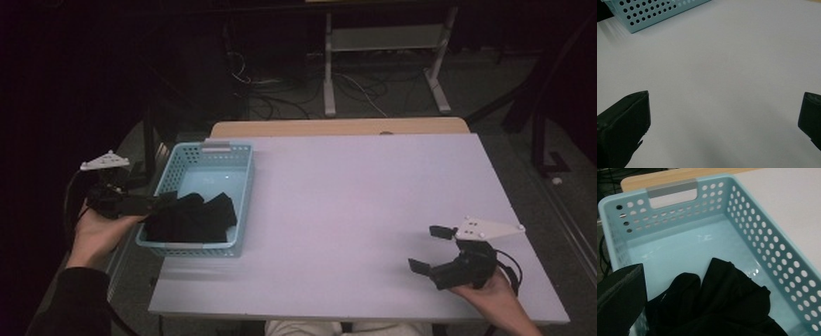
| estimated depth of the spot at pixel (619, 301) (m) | 0.068 |
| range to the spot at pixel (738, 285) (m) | 0.262 |
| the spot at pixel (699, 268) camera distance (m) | 0.302 |
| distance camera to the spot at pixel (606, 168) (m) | 1.555 |
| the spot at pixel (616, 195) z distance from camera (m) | 0.264 |
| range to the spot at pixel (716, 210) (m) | 0.358 |
